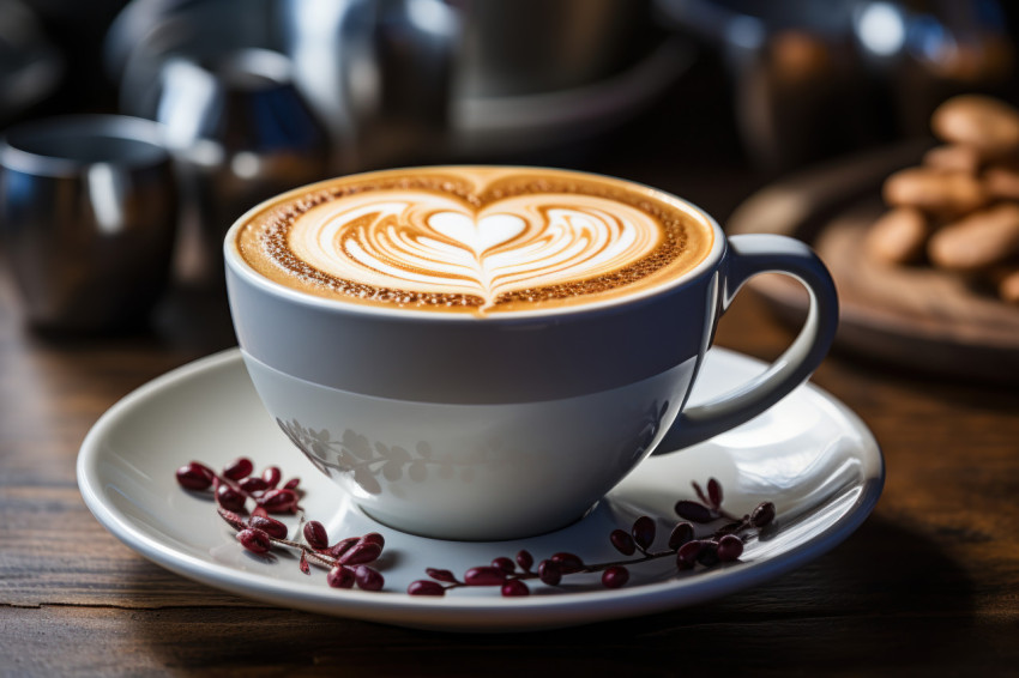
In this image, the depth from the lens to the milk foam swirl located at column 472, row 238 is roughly 38.7 centimetres.
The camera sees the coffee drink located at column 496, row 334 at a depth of 33.8 centimetres.
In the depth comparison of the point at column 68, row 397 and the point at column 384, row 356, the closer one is the point at column 384, row 356.
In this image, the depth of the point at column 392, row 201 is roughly 40.0 centimetres.
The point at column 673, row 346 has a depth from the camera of 35.6 centimetres.
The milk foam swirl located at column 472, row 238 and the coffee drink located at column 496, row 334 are 5.3 centimetres apart.
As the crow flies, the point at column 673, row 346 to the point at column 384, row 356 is 5.5 centimetres.
